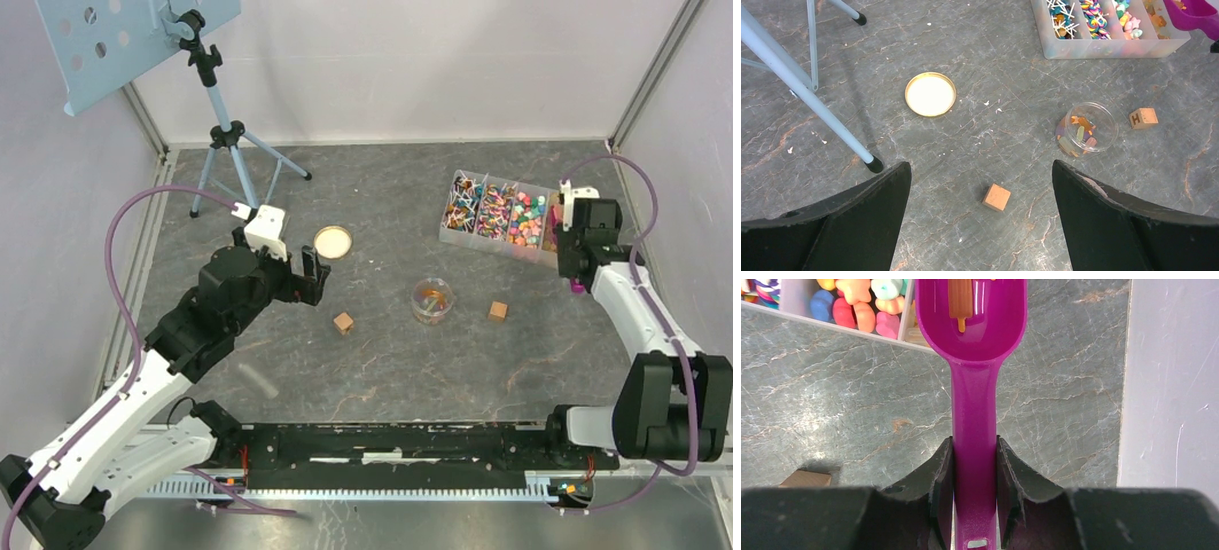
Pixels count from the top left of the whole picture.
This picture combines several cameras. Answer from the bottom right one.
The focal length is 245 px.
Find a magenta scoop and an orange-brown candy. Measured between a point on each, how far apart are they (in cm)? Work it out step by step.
Magenta scoop: at (972, 318), depth: about 13.3 cm
Orange-brown candy: at (959, 299), depth: about 12.9 cm
Difference across the image: about 1.1 cm
Depth difference = 13.3 - 12.9 = 0.4 cm
Distance = sqrt(difference across the image^2 + depth difference^2) = sqrt(1.1^2 + 0.4^2) = 1.2 cm
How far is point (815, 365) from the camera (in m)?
0.208
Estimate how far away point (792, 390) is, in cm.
20.7
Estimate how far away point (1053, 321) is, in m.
0.253
